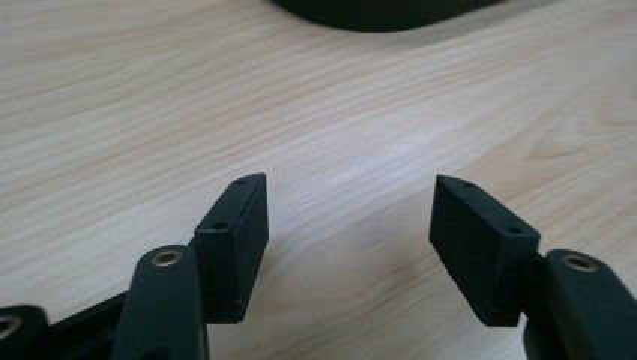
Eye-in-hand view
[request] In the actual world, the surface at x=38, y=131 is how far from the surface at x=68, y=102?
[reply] 1.7 cm
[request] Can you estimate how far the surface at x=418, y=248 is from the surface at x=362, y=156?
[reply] 4.2 cm
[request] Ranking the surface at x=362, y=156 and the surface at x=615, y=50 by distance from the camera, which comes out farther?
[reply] The surface at x=615, y=50
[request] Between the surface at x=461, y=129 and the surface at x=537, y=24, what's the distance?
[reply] 10.2 cm
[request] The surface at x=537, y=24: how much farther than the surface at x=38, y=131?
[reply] 5.7 cm
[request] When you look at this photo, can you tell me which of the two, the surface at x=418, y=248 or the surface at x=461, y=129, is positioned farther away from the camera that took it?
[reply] The surface at x=461, y=129
